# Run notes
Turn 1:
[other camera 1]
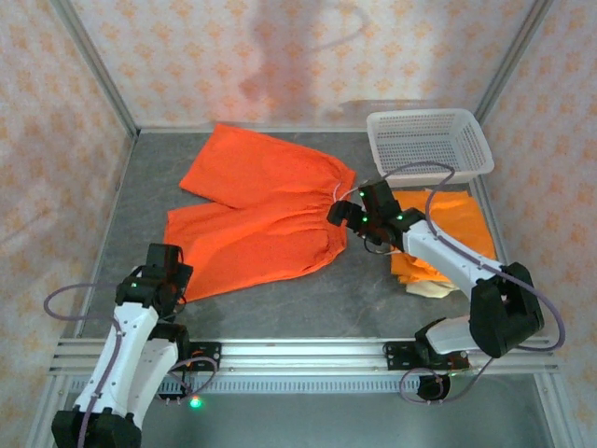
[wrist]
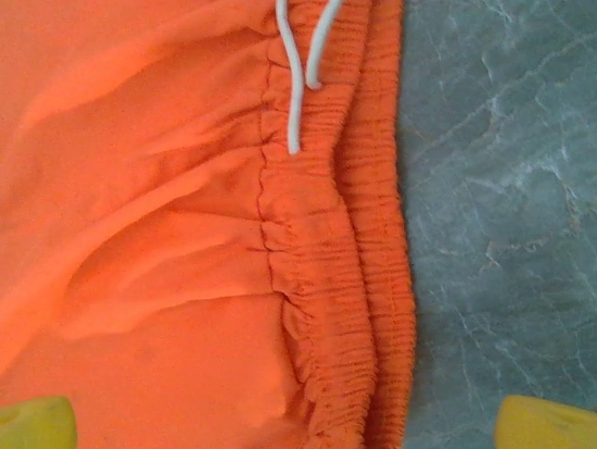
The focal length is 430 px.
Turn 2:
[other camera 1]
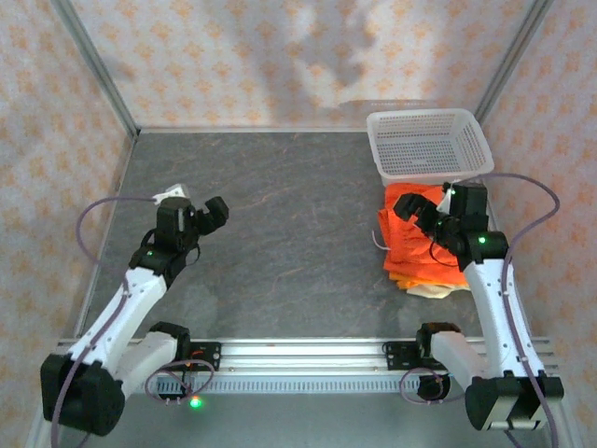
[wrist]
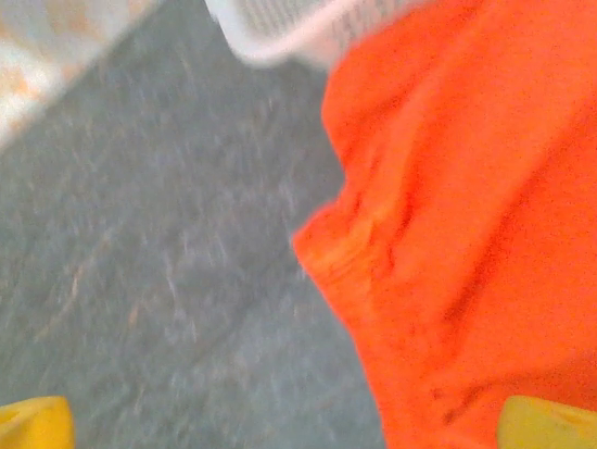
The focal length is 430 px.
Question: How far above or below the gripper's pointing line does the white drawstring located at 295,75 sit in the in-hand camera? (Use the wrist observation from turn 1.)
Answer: 63 mm up.

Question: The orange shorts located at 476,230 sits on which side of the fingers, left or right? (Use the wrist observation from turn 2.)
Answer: Right.

